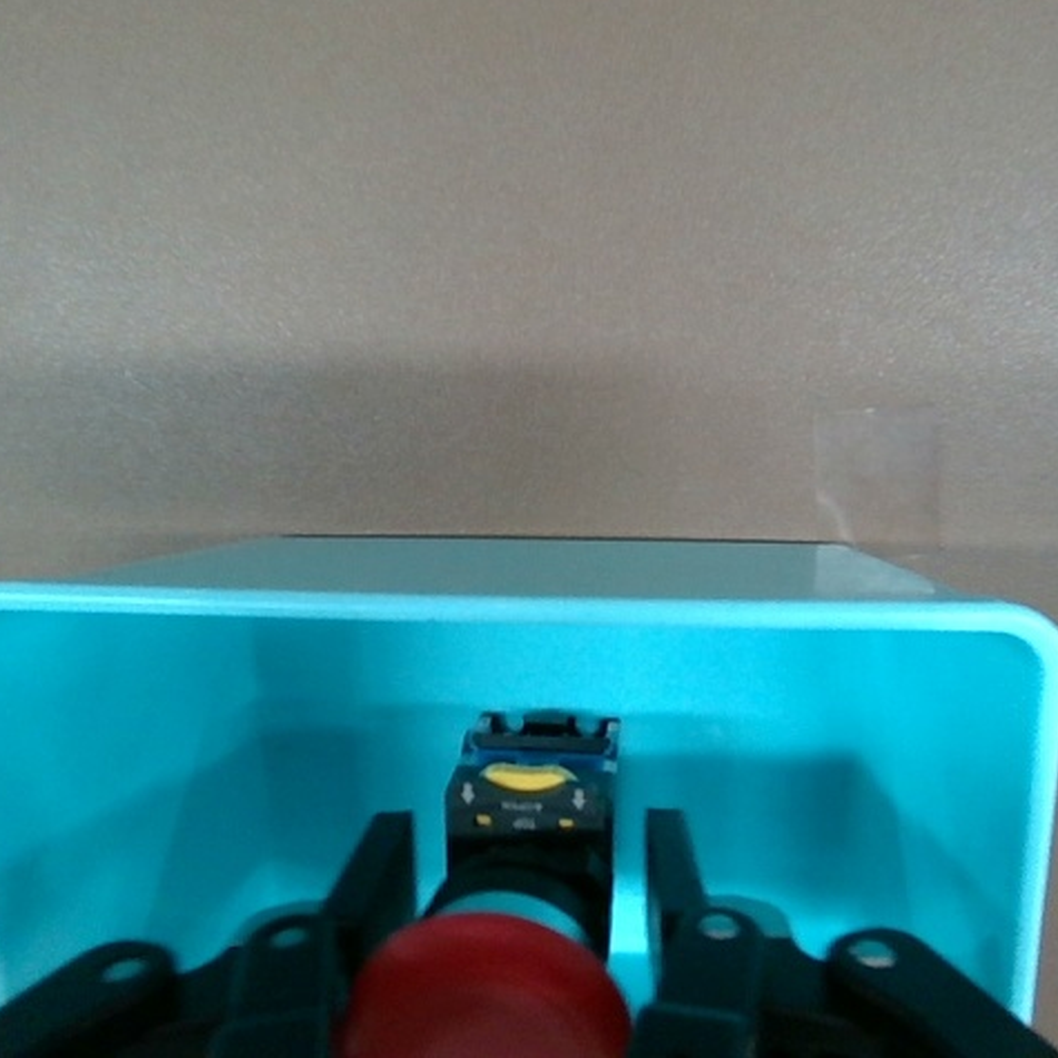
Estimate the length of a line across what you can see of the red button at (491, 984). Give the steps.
Actual span ≈ 3.4 cm
Endpoints: (355, 984), (613, 984)
Apparent span = 613 - 355 = 258 px
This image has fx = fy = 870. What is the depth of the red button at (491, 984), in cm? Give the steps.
Distance from the camera = focal length * actual span / apparent span = 870 * 3.4 / 258 = 11.5 cm
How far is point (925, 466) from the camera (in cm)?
17.5
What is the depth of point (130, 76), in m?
0.173
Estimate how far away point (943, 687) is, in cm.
14.0
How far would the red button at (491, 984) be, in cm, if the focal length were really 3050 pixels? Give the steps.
Distance from the camera = focal length * actual span / apparent span = 3050 * 3.4 / 258 = 40.2 cm
